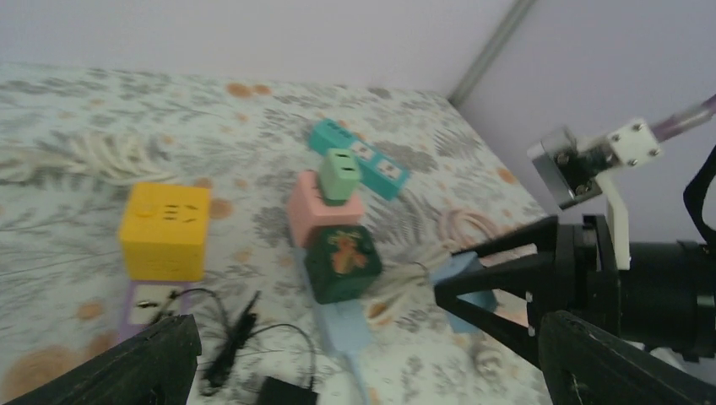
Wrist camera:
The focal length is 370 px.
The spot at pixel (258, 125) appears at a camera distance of 54.0 cm.
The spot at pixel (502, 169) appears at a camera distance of 75.6 cm.
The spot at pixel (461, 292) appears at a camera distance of 22.8 cm.
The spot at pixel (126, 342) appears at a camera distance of 7.5 cm.
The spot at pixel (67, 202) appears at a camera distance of 35.4 cm.
